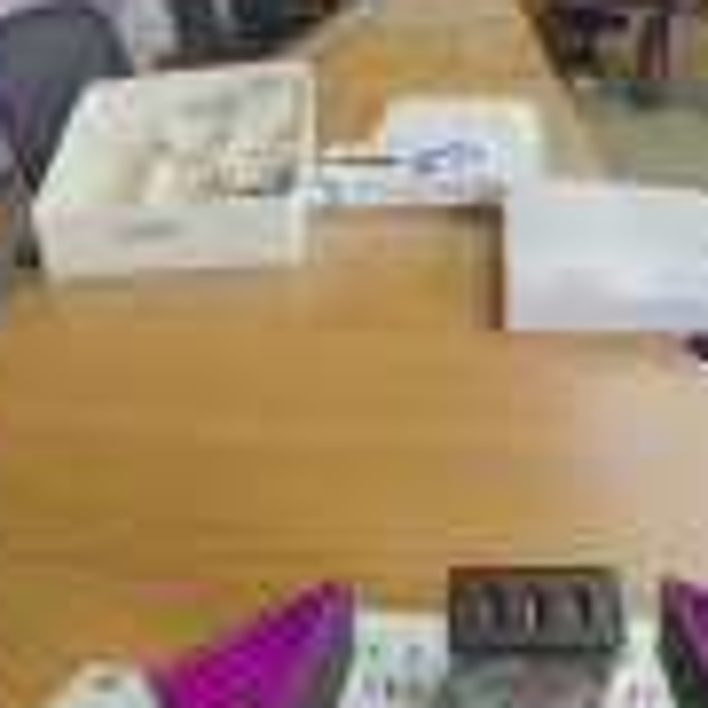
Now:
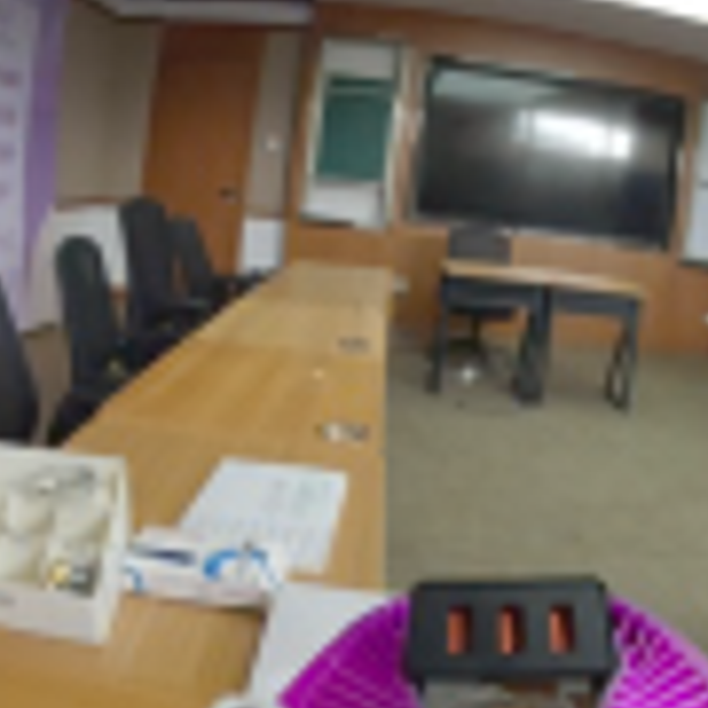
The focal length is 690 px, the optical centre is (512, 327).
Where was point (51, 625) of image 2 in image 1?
[228, 253]
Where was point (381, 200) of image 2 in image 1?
out of view
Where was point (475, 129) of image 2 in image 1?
out of view
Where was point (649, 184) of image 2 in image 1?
out of view
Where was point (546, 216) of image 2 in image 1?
out of view
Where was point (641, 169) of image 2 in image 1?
out of view
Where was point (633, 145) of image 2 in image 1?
out of view
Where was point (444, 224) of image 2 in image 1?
out of view
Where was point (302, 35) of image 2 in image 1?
out of view
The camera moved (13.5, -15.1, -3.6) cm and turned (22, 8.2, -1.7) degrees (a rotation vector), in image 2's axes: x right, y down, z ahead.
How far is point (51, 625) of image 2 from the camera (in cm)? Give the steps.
Match in image 1: (228, 253)
Lens distortion: too large to triangulate
Depth by eye ~ 45.4 cm
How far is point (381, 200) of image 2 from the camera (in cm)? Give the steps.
Match in image 1: out of view, so can't triangulate
Depth by eye ~ 539.3 cm
